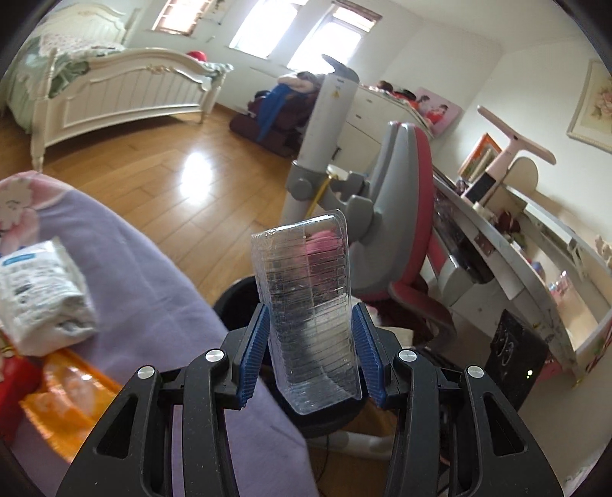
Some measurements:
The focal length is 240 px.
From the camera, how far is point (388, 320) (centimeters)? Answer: It's 49.2 cm away.
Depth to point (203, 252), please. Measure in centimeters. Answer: 90.9 cm.
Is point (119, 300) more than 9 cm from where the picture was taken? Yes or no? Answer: yes
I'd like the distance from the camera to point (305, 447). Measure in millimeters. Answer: Around 129 mm.
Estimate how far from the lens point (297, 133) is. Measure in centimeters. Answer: Depth: 240.9 cm.
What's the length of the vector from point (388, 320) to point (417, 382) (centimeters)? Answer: ~46.2 cm
